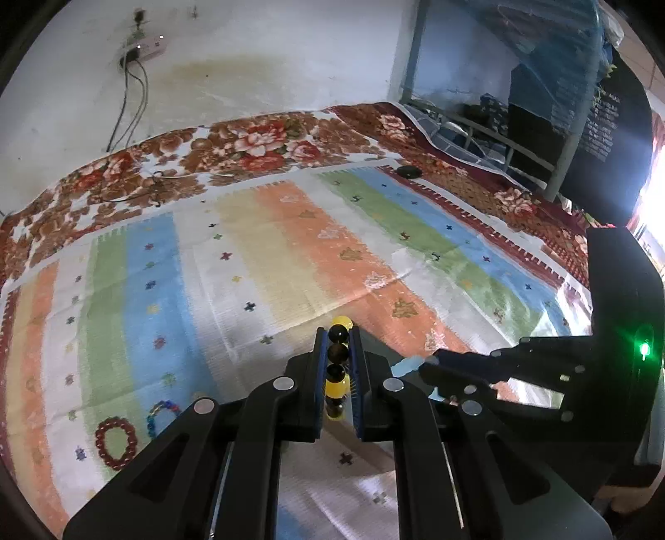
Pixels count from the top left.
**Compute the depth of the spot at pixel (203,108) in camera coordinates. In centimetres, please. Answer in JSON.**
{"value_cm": 69.8}

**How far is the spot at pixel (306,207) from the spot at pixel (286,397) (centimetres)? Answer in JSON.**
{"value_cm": 50.6}

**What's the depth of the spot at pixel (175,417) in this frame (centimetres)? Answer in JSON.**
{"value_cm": 21.5}

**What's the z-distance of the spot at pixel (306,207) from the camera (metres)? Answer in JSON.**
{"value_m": 0.539}

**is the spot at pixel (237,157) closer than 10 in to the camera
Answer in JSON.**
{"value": false}

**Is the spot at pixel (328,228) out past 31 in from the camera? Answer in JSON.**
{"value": false}

